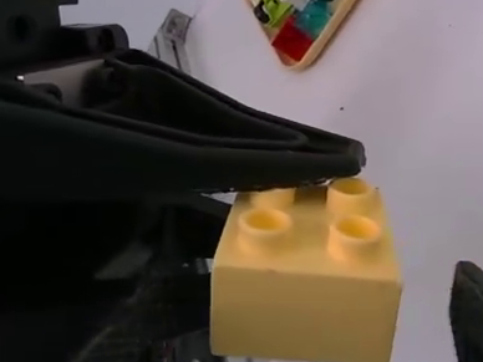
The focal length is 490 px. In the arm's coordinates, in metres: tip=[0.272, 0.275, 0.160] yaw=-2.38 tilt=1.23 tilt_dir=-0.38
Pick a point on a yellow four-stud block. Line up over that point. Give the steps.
Yellow four-stud block: at (304, 316)
Spot straight below the gripper: (308, 291)
Gap right in the image ≈ 0.007 m
Gap up in the image ≈ -0.006 m
Image right, in the arm's axes = (cos(yaw), sin(yaw)) = (cos(-2.38), sin(-2.38)) = (-0.724, -0.690)
Image up, in the arm's axes = (-sin(yaw), cos(yaw)) = (0.690, -0.724)
Move = gap right × image right + gap up × image up = 0.007 × (-0.724, -0.690) + (-0.006) × (0.690, -0.724) = (-0.009, 0.000) m
Goal = tip + move = (0.272, 0.275) + (-0.009, 0.000) = (0.263, 0.275) m
Length of the move = √((-0.009)² + 0.000²) = 0.009 m
Already lined up (within 0.02 m)? 0.009 < 0.02, so yes
